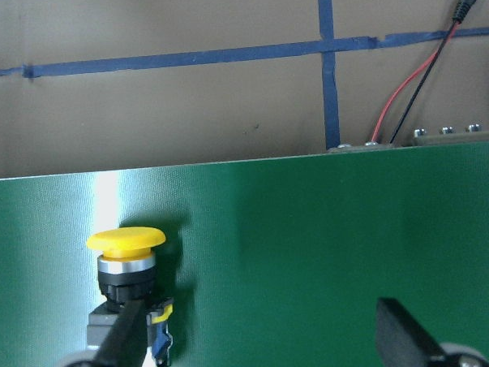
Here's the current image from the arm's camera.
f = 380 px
Query: What left-right and up-down translation of the end effector aligns it with the yellow-capped button seen at (x=122, y=244), leaving depth alone, in cm?
Result: 6.9 centimetres to the left / 1.6 centimetres up
